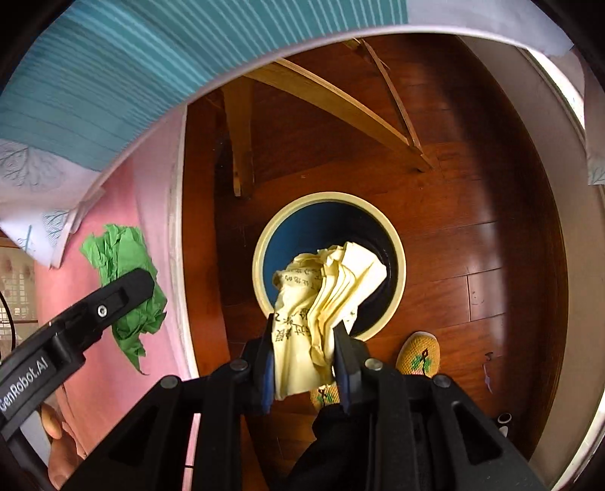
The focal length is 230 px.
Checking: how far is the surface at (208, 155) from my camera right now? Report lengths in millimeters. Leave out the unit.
538

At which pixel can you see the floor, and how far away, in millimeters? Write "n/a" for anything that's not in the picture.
(472, 245), 465 mm

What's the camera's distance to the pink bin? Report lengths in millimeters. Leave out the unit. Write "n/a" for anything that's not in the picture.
n/a

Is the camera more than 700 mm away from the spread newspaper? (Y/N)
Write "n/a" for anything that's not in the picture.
n/a

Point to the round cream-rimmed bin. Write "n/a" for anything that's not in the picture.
(321, 230)

